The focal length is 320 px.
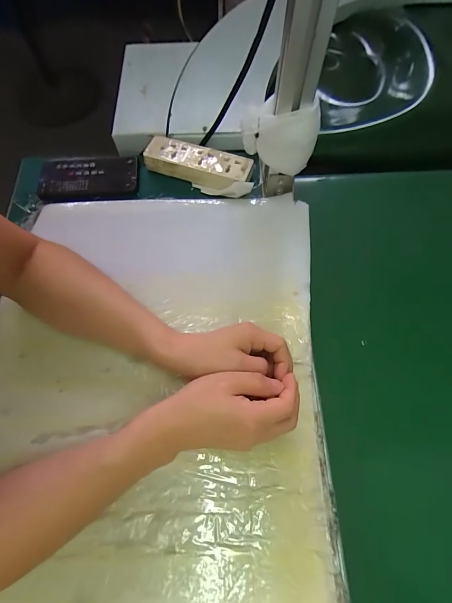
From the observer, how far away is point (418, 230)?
587 mm

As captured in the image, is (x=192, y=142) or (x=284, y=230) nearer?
(x=284, y=230)

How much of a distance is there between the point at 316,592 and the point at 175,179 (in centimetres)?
55.8

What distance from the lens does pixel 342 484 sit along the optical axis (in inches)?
27.72

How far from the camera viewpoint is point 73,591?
1.034ft

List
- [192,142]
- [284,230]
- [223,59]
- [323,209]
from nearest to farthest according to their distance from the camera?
1. [284,230]
2. [192,142]
3. [323,209]
4. [223,59]

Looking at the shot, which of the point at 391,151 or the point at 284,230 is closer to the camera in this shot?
the point at 284,230

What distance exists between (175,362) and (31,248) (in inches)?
8.72

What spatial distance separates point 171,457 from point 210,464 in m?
0.065

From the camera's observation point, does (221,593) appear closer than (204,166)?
Yes

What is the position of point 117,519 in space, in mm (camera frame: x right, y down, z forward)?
(-114, 229, 341)

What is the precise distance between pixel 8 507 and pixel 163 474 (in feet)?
0.468

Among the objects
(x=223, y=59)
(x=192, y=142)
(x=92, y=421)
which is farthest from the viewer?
(x=223, y=59)

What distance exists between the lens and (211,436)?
0.991 ft

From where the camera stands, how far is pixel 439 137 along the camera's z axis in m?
0.566

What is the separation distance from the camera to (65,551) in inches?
12.93

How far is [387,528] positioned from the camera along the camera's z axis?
0.637m

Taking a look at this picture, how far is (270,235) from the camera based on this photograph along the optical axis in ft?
1.619

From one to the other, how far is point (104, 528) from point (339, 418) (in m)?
0.574

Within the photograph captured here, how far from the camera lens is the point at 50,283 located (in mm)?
375

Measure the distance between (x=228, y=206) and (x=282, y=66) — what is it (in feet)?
0.628

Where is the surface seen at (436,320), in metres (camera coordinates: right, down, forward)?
(0.428, 0.039, 0.659)

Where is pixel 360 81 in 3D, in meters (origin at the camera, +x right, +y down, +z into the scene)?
(0.244, -0.399, 0.590)
